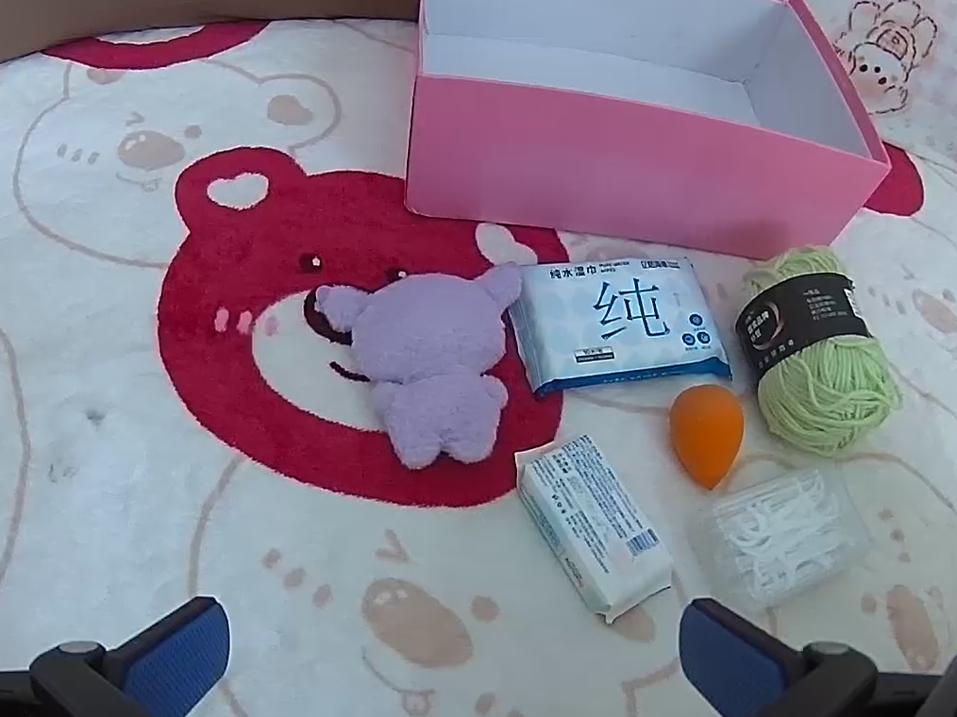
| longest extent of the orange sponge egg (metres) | 0.05 |
